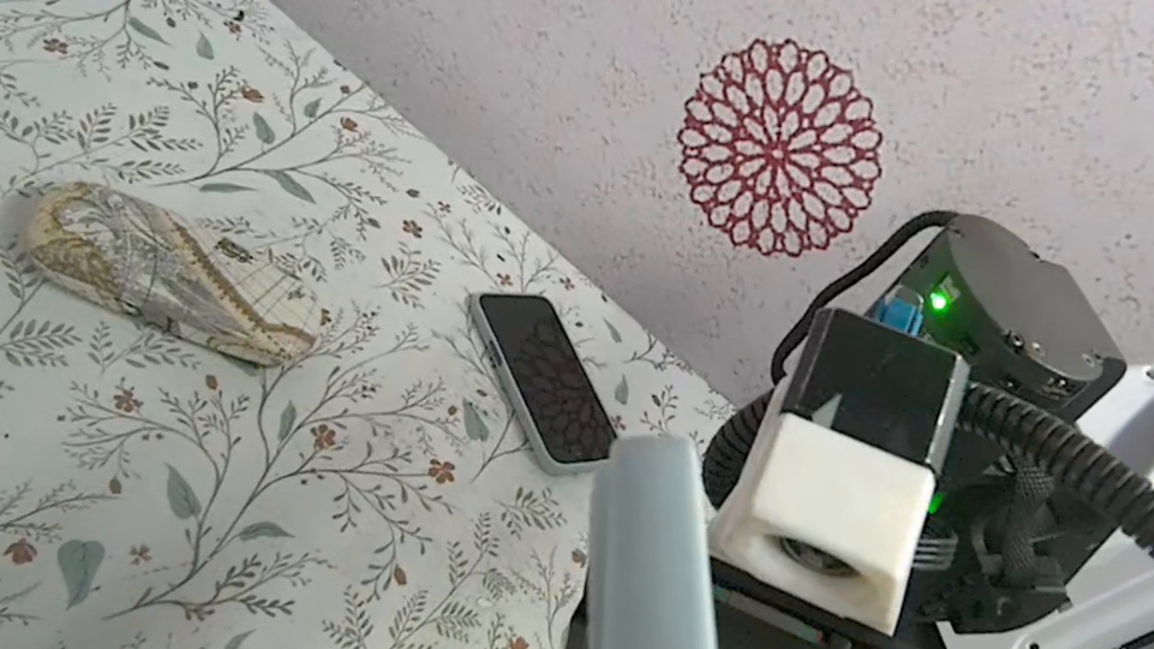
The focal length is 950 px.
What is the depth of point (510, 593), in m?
0.562
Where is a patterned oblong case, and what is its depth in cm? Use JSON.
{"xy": [171, 273], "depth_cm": 52.9}
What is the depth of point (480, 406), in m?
0.638
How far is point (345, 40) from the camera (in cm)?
86.7
